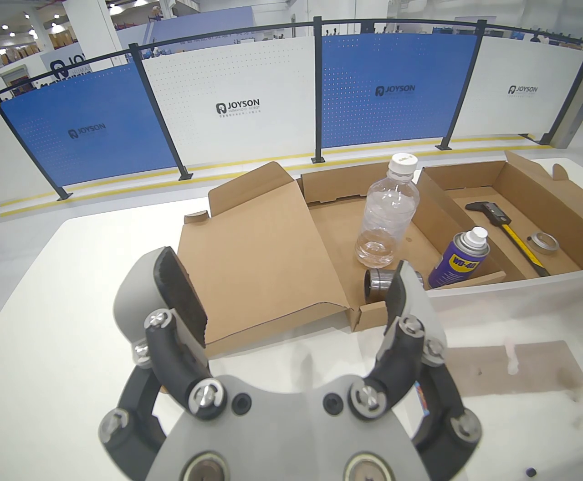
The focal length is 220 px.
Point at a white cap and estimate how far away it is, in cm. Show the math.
Position in the image: (403, 164)
Endpoints: (390, 161), (416, 166)
Size in pixels = √((416 - 390)² + (166 - 161)²) = 26 px
True size ≈ 3.0 cm
Distance from the camera = focal length × true size / size in pixels = 220 × 3.0 / 26 = 25.4 cm
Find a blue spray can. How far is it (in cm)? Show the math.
Position in the image: (468, 248)
Endpoints: (446, 249), (473, 269)
Size in pixels = √((473 - 446)² + (269 - 249)²) = 34 px
True size ≈ 4.1 cm
Distance from the camera = focal length × true size / size in pixels = 220 × 4.1 / 34 = 26.5 cm
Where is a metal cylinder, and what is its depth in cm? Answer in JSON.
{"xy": [377, 279], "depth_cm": 29.8}
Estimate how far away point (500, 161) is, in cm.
48.1
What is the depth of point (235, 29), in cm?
159.0
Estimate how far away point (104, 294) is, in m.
0.381
